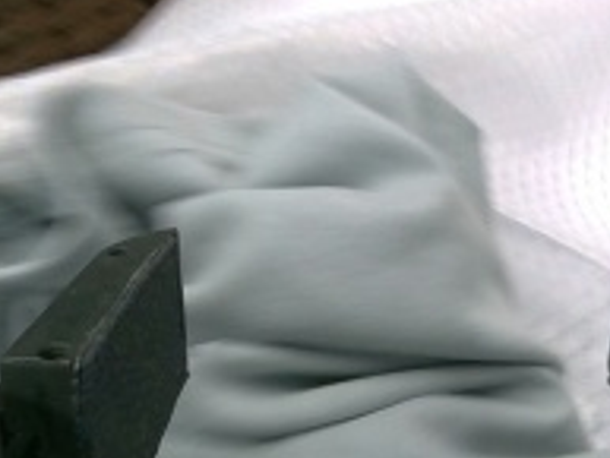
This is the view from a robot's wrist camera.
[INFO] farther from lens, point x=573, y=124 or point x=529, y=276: point x=573, y=124
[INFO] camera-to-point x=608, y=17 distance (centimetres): 29.4
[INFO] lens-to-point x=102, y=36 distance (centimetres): 29.2
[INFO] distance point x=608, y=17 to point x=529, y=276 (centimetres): 15.4
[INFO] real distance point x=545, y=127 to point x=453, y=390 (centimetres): 12.3
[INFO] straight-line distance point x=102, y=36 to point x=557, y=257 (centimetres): 20.4
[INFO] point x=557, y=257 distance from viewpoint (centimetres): 20.9
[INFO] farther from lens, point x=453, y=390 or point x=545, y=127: point x=545, y=127
